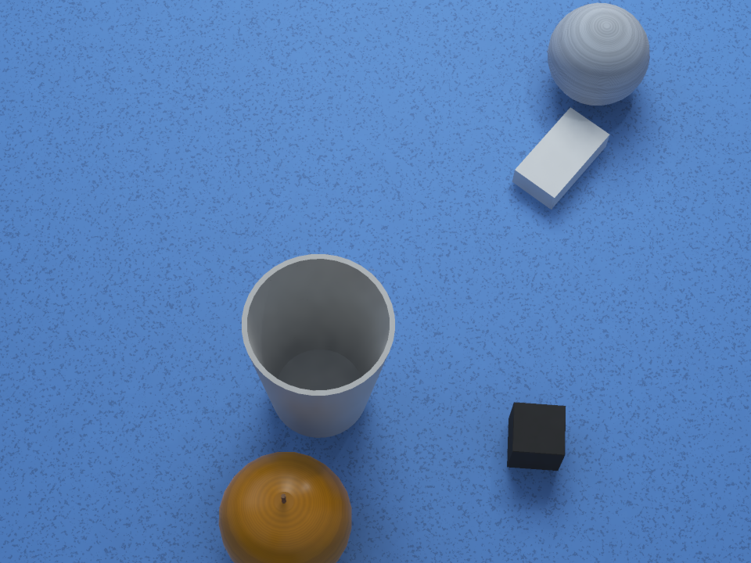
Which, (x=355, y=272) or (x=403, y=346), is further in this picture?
(x=403, y=346)

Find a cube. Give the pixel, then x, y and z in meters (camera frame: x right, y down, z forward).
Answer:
(536,436), at (0.094, 0.091, 0.901)

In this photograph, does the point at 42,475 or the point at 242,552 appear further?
the point at 42,475

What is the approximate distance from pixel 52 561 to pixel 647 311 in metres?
0.395

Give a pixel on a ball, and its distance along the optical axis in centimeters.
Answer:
[598,54], 97.6 centimeters

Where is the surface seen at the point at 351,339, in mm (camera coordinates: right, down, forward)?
(-14, 35, 924)

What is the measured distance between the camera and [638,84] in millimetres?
1002

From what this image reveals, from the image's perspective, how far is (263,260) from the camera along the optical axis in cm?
97.7

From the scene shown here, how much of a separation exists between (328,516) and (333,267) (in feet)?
0.455

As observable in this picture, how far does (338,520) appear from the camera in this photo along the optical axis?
0.850 meters

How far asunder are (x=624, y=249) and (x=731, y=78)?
0.504ft

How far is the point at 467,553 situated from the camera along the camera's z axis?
90.2 centimetres

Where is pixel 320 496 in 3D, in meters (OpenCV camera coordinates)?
(-0.030, 0.119, 0.847)

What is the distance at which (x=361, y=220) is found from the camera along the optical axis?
99.1 centimetres

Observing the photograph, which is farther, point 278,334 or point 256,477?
point 278,334

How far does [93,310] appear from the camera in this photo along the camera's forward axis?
0.960m

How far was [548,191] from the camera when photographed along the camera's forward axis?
0.985 m

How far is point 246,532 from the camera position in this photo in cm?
84.1

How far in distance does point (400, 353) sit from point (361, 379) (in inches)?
4.98
